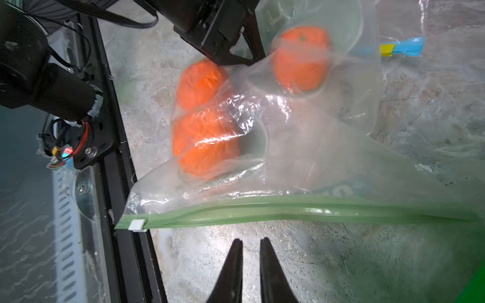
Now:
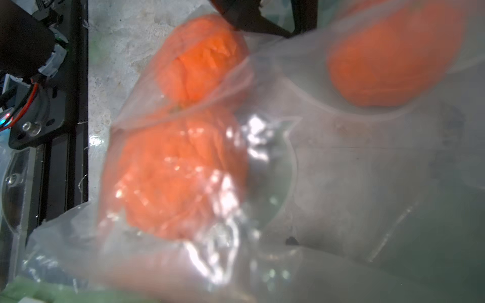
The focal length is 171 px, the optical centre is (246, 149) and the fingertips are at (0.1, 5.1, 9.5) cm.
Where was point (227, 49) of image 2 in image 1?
[216, 76]
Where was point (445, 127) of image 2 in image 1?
[344, 94]
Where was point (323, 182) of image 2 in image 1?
[284, 139]
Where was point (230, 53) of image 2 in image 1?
[218, 78]
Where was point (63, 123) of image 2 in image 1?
[112, 144]
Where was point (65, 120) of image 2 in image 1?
[113, 142]
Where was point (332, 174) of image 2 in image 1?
[288, 134]
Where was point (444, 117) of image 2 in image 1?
[343, 89]
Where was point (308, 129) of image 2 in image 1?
[271, 113]
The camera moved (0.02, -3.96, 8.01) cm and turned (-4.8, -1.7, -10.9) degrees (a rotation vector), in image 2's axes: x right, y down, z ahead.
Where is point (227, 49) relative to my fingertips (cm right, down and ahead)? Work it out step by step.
Same point in image 1: (216, 76)
Lens distortion: small, but non-square pixels can throw off triangulation
Depth ≈ 9.7 cm
Right of the camera ≈ -1.1 cm
Down from the camera ≈ -5.3 cm
From the fingertips = (right, down, depth) - fingertips = (-1.1, -5.3, 9.7) - (0.1, 5.1, 9.5) = (-1.2, -10.4, 0.2) cm
Between the fingers? no
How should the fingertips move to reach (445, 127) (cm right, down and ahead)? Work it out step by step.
Same point in image 1: (344, 94)
Lens distortion: small
With the camera's turn undone = (344, 94) rotated by (4.8, 1.7, 10.9) degrees = (364, 98)
Disparity in x = 364 - 445 = -81 px
Pixels from centre = 364 - 246 = 118 px
Depth = (focal length × move right - pixels from centre × move ahead) / disparity = (171 × 0.02 - 118 × 8.01) / (-81) = (3.42 - 945.18) / (-81) = -941.76 / (-81) = 11.6 cm
Right of the camera = (x - centre x) × depth / focal length = (445 - 246) × 11.6 / 171 = 13.5 cm
Down from the camera = (y - centre y) × depth / focal length = (127 - 149) × 11.6 / 171 = -1.5 cm
From the fingertips = (right, down, depth) - fingertips = (13.5, -1.5, 11.6) - (0.1, 5.1, 9.5) = (13.4, -6.6, 2.1) cm
Between the fingers? no
